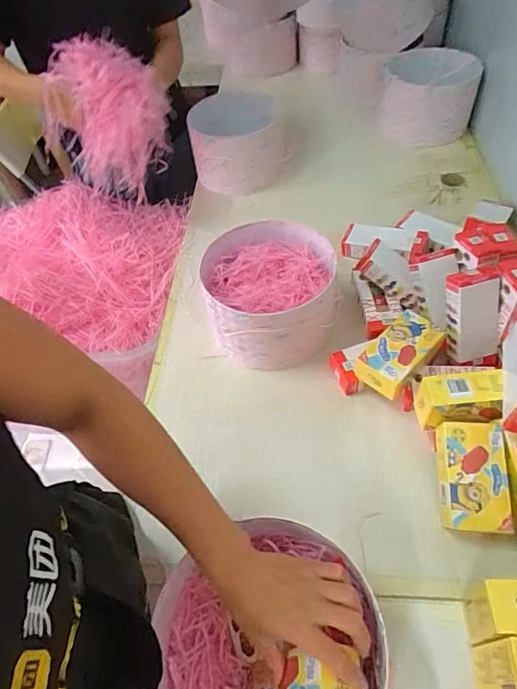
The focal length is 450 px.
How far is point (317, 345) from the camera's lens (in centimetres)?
76.3

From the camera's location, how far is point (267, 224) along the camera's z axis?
822 millimetres

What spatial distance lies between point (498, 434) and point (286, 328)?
32.3cm

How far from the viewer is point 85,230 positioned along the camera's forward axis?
1.087 metres

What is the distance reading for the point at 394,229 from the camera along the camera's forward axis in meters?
0.911

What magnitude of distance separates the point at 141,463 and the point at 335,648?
0.236 metres

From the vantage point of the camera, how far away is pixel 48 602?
248 mm

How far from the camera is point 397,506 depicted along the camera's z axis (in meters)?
0.618

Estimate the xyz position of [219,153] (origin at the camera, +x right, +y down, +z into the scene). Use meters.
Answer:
(-0.094, -0.460, 1.091)

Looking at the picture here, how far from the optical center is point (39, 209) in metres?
1.159

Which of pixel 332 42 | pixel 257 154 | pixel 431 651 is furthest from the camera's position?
pixel 332 42

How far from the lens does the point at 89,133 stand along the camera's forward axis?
2.949 feet

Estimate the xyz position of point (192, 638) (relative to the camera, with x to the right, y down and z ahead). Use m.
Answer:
(-0.070, 0.314, 0.483)

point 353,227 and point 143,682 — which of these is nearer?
point 143,682

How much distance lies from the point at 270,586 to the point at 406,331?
0.433 m

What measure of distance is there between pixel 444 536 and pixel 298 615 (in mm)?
278

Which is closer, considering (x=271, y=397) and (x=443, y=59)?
(x=271, y=397)

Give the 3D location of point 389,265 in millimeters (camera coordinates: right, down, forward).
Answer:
(240, -145, 829)

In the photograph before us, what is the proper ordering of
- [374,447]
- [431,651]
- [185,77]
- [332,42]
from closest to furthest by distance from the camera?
[431,651]
[374,447]
[332,42]
[185,77]

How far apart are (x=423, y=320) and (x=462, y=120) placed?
0.747 metres

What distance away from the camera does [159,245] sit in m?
1.091

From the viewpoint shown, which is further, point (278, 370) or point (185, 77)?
point (185, 77)

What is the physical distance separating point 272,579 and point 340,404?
365 millimetres
